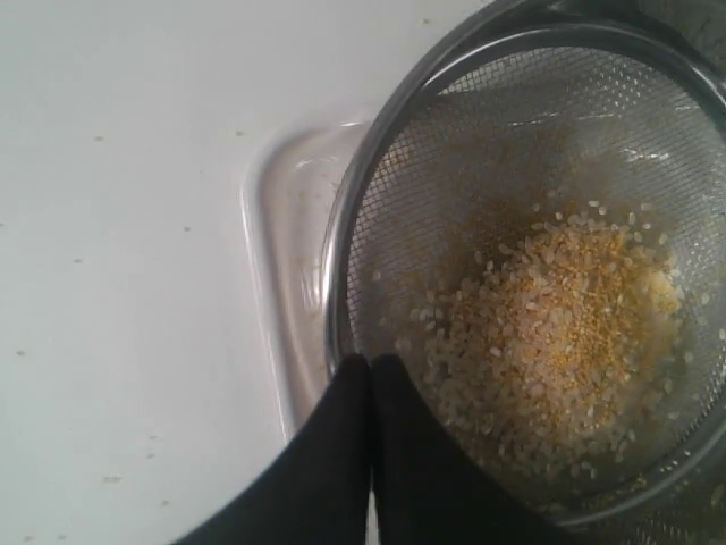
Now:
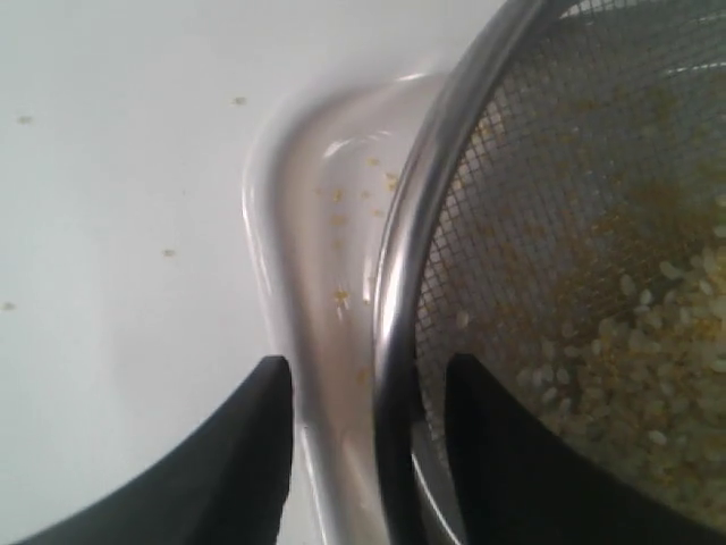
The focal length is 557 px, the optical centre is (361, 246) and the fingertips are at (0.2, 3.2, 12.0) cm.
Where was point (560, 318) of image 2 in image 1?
[438, 277]
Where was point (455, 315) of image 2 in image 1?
[372, 272]
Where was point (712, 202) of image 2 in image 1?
[531, 209]
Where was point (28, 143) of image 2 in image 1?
[99, 154]
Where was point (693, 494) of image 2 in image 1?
[518, 389]
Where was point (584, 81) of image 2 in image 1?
[452, 132]
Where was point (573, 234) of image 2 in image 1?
[449, 227]
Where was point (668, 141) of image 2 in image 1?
[507, 172]
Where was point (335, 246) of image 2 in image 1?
[297, 230]
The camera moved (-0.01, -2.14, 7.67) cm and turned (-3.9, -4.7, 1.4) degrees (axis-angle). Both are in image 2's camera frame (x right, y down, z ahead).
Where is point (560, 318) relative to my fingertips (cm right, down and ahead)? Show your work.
In image 1: (438, 277)
Lens distortion: small
With the camera's turn undone = (438, 277) rotated by (3.9, 4.7, -1.4) degrees = (485, 237)
Shift in y = 237 − 318 = -81 px
Pixels from centre = 237 − 246 = -9 px
Depth = (focal length × move down − pixels from centre × move ahead) / shift = (557 × (-2.14) − (-9) × 7.67) / (-81) = (-1191.98 − (-69.03)) / (-81) = -1122.95 / (-81) = 13.9 cm
Right of the camera = (x − centre x) × depth / focal length = (560 − 361) × 13.9 / 557 = 5.0 cm
Down from the camera = (y − centre y) × depth / focal length = (318 − 246) × 13.9 / 557 = 1.8 cm
Offset = (right, down, depth) − fingertips = (5.0, 1.8, 13.9) − (0.2, 3.2, 12.0) = (4.8, -1.4, 1.9) cm
Between the fingers? no
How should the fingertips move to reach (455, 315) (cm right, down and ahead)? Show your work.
In image 1: (372, 272)
Lens distortion: small
With the camera's turn undone = (372, 272) rotated by (3.9, 4.7, -1.4) degrees = (418, 233)
Shift in y = 233 − 315 = -82 px
Pixels from centre = 233 − 246 = -13 px
Depth = (focal length × move down − pixels from centre × move ahead) / shift = (557 × (-2.14) − (-13) × 7.67) / (-82) = (-1191.98 − (-99.71)) / (-82) = -1092.27 / (-82) = 13.3 cm
Right of the camera = (x − centre x) × depth / focal length = (455 − 361) × 13.3 / 557 = 2.2 cm
Down from the camera = (y − centre y) × depth / focal length = (315 − 246) × 13.3 / 557 = 1.6 cm
Offset = (right, down, depth) − fingertips = (2.2, 1.6, 13.3) − (0.2, 3.2, 12.0) = (2.0, -1.6, 1.3) cm
Between the fingers? no
